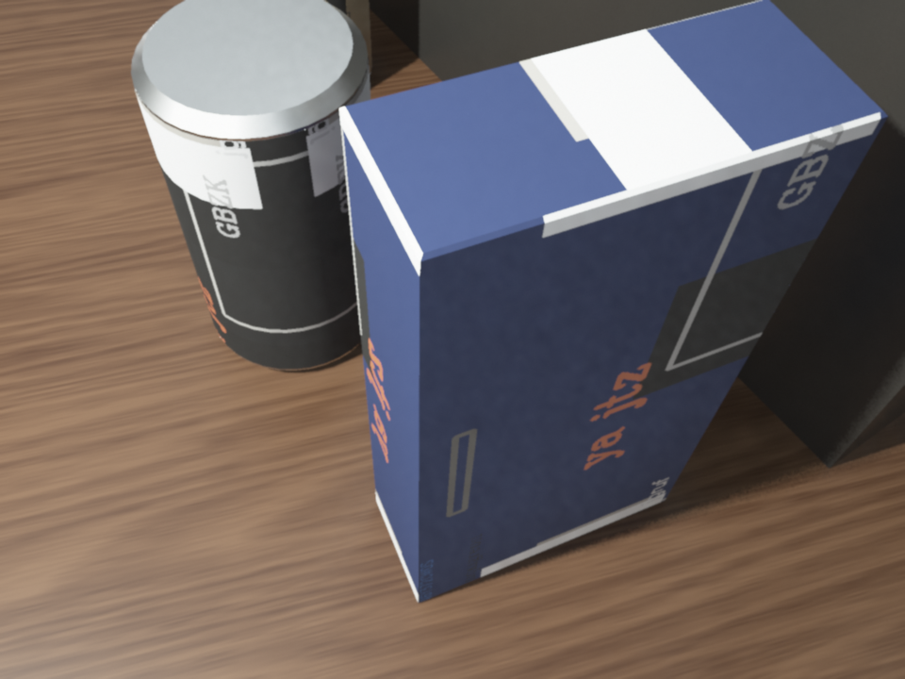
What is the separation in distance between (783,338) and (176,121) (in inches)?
8.18

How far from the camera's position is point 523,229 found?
0.139 m

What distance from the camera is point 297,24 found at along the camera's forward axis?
0.247m

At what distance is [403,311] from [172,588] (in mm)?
168

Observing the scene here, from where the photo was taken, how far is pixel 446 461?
0.649ft

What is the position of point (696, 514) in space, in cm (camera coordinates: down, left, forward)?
(6.0, -8.4, 29.7)

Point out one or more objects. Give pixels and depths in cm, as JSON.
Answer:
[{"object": "can", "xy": [260, 166], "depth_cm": 23.4}]

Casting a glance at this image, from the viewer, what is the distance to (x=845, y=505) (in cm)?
30.1

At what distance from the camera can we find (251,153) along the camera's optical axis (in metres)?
0.230

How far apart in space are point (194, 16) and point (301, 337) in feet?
0.359

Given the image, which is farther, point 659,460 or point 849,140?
point 659,460

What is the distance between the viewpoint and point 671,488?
11.43 inches

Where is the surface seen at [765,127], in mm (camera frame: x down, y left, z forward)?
(-38, -56, 153)

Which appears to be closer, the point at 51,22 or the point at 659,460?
the point at 659,460

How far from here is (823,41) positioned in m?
0.230

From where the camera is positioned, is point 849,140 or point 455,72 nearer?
point 849,140

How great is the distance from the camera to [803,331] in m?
0.287

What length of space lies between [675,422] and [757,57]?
10.8 cm
